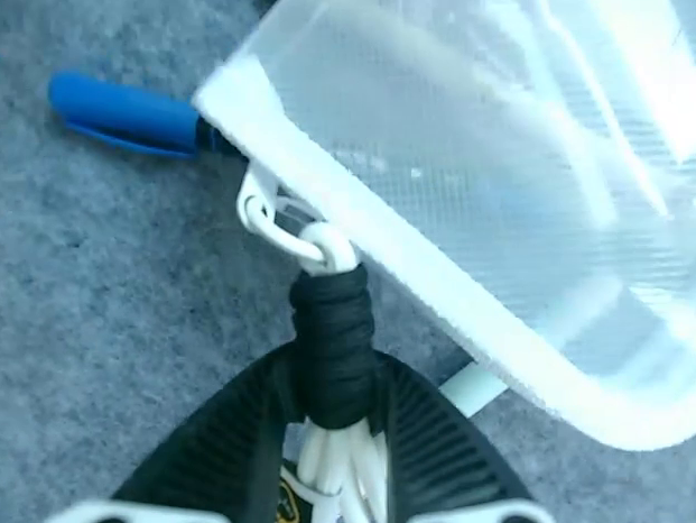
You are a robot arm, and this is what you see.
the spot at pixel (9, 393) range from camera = 156 mm
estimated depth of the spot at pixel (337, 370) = 110 mm
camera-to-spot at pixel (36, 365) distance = 155 mm
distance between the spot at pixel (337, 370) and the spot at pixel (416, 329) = 48 mm
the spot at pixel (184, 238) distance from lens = 150 mm
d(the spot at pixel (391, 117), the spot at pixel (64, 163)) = 94 mm
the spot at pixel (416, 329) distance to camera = 153 mm
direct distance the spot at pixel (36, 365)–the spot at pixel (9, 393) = 13 mm
